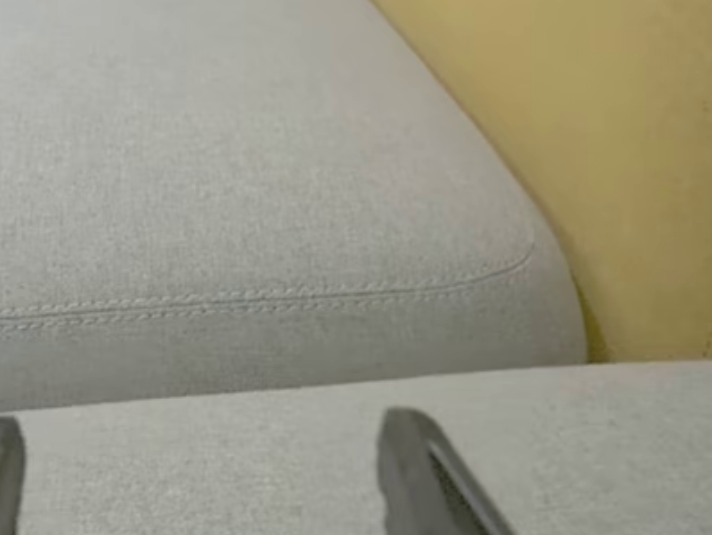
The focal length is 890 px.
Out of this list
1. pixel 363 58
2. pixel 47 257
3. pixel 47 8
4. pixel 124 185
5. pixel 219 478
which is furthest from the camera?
pixel 47 8

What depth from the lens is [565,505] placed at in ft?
0.867

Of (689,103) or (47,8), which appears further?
(47,8)

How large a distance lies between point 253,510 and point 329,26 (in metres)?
0.554

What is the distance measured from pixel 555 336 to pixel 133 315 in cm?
21.5

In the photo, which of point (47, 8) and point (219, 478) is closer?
point (219, 478)

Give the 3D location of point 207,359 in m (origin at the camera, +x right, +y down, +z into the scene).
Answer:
(-0.071, 0.044, 0.418)

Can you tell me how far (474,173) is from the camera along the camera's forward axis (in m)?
0.531

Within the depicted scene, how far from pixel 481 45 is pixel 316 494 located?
487 mm

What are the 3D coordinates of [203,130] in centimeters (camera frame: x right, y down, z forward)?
(-9.0, -8.1, 52.6)

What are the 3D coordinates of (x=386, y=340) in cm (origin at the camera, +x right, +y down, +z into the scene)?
(1.4, 3.6, 43.9)

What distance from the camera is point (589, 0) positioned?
526mm

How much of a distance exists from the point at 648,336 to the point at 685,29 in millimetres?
149

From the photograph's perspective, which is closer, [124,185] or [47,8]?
[124,185]

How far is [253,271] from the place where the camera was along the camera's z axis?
1.423ft

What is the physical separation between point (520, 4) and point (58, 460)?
1.491 ft

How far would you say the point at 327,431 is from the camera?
295mm

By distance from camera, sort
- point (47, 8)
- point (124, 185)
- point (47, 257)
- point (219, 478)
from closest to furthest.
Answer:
point (219, 478) → point (47, 257) → point (124, 185) → point (47, 8)

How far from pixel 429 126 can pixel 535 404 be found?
0.286 m

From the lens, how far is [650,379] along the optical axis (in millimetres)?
350

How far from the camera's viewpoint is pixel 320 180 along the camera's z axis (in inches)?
19.38

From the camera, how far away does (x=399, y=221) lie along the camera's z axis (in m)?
0.473

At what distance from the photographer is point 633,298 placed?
0.493 meters
